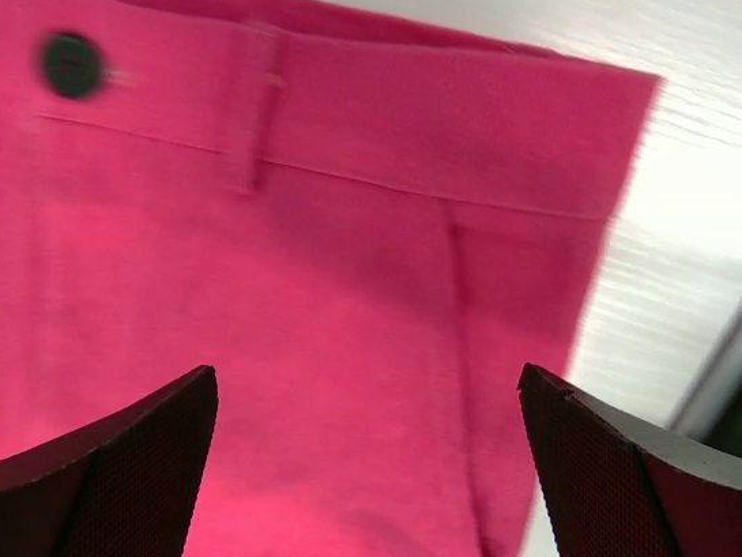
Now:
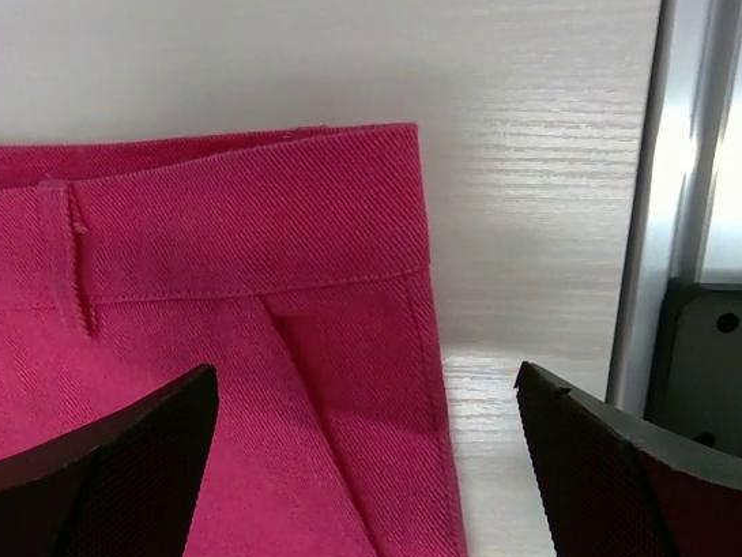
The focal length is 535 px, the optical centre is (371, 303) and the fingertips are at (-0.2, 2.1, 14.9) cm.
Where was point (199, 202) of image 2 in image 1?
[416, 91]
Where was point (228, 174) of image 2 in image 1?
[459, 73]
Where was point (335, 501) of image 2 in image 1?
[444, 405]
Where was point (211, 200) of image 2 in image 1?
[430, 93]
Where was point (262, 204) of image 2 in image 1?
[484, 112]
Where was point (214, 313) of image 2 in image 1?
[389, 204]
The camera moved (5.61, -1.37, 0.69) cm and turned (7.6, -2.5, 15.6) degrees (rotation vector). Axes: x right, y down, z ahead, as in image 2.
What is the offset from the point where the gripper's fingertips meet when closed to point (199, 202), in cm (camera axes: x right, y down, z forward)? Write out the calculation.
Match in image 1: (416, 91)
Lens distortion: small
Corrected for the turn = (416, 91) rotated by (-7.6, 2.5, -15.6) degrees = (390, 161)
Shift in x = 390 - 199 = 191 px
Pixels from centre = 390 - 371 = 19 px
Depth = (focal length * move right - pixels from centre * move ahead) / shift = (535 * 5.61 - 19 * 0.69) / 191 = (3001.35 - 13.11) / 191 = 2988.24 / 191 = 15.6 cm
Right of the camera = (x - centre x) * depth / focal length = (199 - 371) * 15.6 / 535 = -5.0 cm
Down from the camera = (y - centre y) * depth / focal length = (202 - 303) * 15.6 / 535 = -2.9 cm
Offset = (right, down, depth) - fingertips = (-5.0, -2.9, 15.6) - (-0.2, 2.1, 14.9) = (-4.8, -5.0, 0.7) cm
Between the fingers? no
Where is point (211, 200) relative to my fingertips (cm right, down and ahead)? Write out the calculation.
Match in image 1: (430, 93)
Lens distortion: small
Corrected for the turn = (430, 93) rotated by (-7.6, 2.5, -15.6) degrees = (403, 159)
Shift in x = 403 - 211 = 192 px
Pixels from centre = 403 - 371 = 32 px
Depth = (focal length * move right - pixels from centre * move ahead) / shift = (535 * 5.61 - 32 * 0.69) / 192 = (3001.35 - 22.08) / 192 = 2979.27 / 192 = 15.5 cm
Right of the camera = (x - centre x) * depth / focal length = (211 - 371) * 15.5 / 535 = -4.6 cm
Down from the camera = (y - centre y) * depth / focal length = (200 - 303) * 15.5 / 535 = -3.0 cm
Offset = (right, down, depth) - fingertips = (-4.6, -3.0, 15.5) - (-0.2, 2.1, 14.9) = (-4.4, -5.1, 0.6) cm
Between the fingers? no
